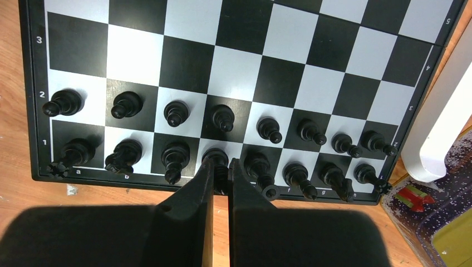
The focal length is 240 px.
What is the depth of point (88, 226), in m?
0.032
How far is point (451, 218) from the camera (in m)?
0.186
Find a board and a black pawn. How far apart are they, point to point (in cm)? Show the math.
Board: at (327, 61), depth ≈ 16.6 cm
Black pawn: at (64, 105), depth ≈ 14.0 cm
Gap across the image ≈ 16.8 cm
Depth gap = 16.6 − 14.0 = 2.6 cm
Straight-line distance = √(gap across the image² + depth gap²) = √(16.8² + 2.6²) = 17.0 cm
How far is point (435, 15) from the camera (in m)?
0.168
